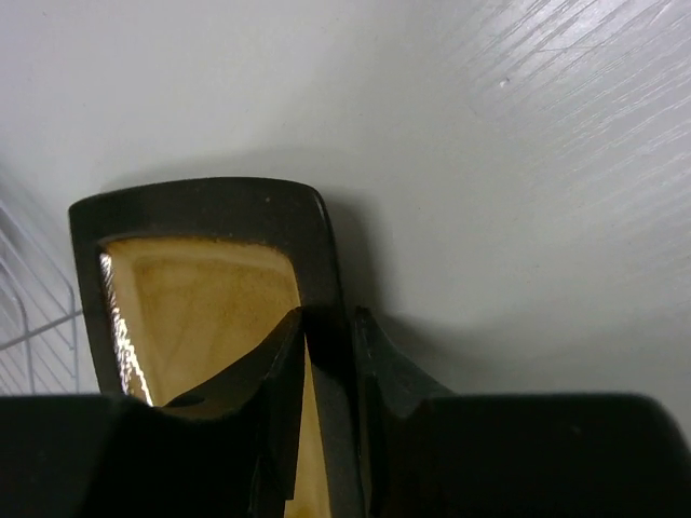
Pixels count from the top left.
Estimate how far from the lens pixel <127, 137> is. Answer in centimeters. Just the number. 21.6
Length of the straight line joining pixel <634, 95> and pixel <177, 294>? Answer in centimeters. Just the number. 19.2
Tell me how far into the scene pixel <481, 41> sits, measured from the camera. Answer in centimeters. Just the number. 11.0
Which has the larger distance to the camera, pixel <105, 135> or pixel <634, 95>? pixel <105, 135>
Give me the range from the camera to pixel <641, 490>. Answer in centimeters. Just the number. 2.9
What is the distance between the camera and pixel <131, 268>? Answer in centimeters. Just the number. 22.1
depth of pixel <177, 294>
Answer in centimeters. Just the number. 20.6
